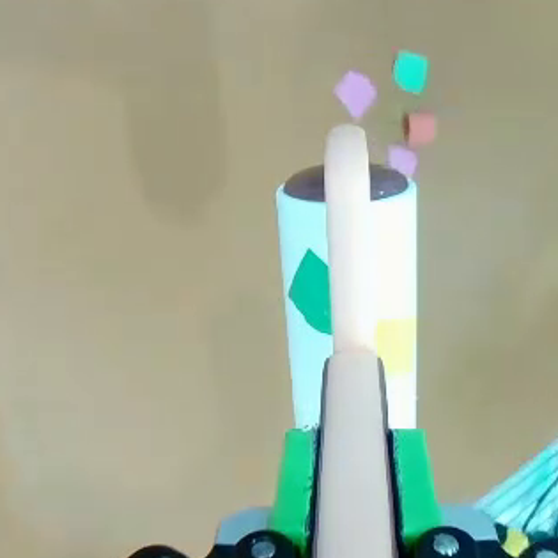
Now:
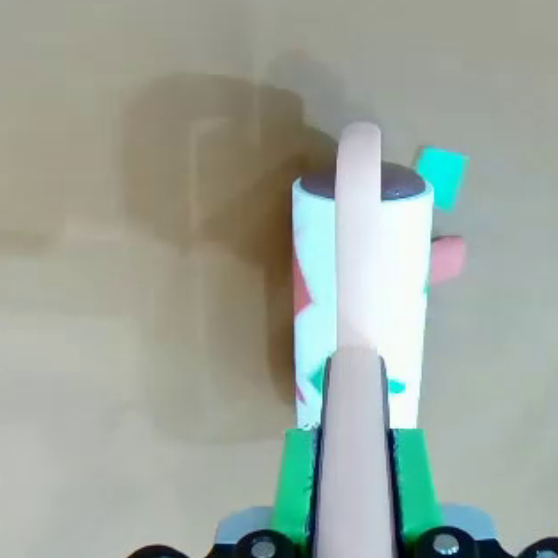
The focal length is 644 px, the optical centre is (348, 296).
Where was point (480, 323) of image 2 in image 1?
[454, 175]
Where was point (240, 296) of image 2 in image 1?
[301, 134]
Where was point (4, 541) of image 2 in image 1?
[156, 290]
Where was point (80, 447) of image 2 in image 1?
[210, 222]
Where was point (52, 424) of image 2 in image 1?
[195, 203]
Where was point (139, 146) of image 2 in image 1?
[246, 42]
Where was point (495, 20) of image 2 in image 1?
out of view
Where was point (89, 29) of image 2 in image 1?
out of view
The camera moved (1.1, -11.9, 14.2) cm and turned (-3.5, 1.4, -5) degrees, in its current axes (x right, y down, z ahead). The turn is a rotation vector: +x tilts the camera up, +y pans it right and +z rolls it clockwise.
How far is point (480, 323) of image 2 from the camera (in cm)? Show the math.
Same point in image 1: (454, 175)
Lens distortion: small
Without the rotation = (454, 175) rotated by (3.5, -1.4, 5) degrees = (451, 144)
Disparity in y = 144 - 323 = -179 px
Pixels from centre = 144 - 296 = -152 px
Depth = (focal length × move down - pixels from centre × move ahead) / disparity = (644 × (-11.9) - (-152) × 14.2) / (-179) = (-7663.6 - (-2158.4)) / (-179) = -5505.2 / (-179) = 30.8 cm
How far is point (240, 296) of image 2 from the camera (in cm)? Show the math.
Same point in image 1: (301, 134)
Lens distortion: small
Without the rotation = (301, 134) rotated by (3.5, -1.4, 5) degrees = (301, 87)
Disparity in y = 87 - 296 = -209 px
Pixels from centre = 87 - 296 = -209 px
Depth = (focal length × move down - pixels from centre × move ahead) / disparity = (644 × (-11.9) - (-209) × 14.2) / (-209) = (-7663.6 - (-2967.8)) / (-209) = -4695.8 / (-209) = 22.5 cm
